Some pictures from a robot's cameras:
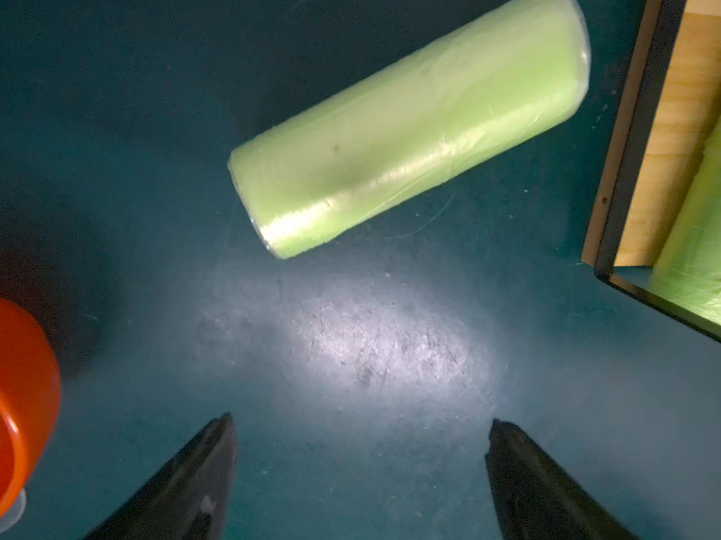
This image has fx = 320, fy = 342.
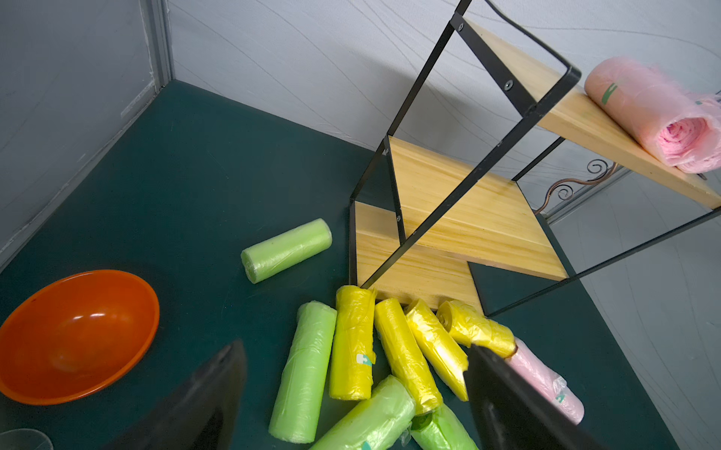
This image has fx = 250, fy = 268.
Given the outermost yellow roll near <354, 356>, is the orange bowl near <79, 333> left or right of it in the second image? Left.
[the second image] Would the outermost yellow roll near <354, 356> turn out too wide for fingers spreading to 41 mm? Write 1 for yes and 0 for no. 1
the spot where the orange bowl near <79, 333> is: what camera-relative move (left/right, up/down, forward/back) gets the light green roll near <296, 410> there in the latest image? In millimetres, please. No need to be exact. Left by 218 mm / up by 86 mm / back by 18 mm.
